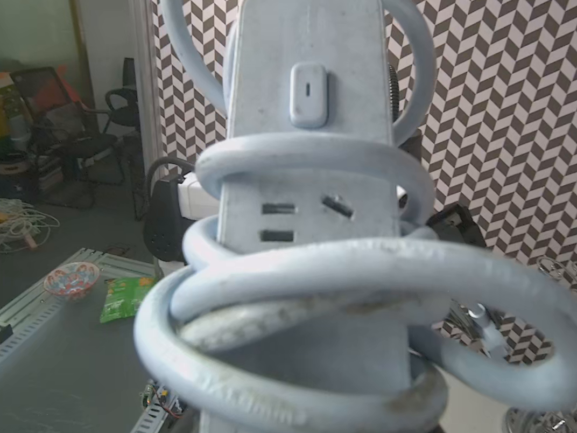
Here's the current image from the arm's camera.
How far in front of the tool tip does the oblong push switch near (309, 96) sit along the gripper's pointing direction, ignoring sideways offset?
Something like 2.6 cm.
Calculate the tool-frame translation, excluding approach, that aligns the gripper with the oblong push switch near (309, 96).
Shift 0.3 cm to the right and 6.7 cm up.
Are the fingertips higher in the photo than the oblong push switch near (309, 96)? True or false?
False.
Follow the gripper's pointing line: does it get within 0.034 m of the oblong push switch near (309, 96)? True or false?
False.
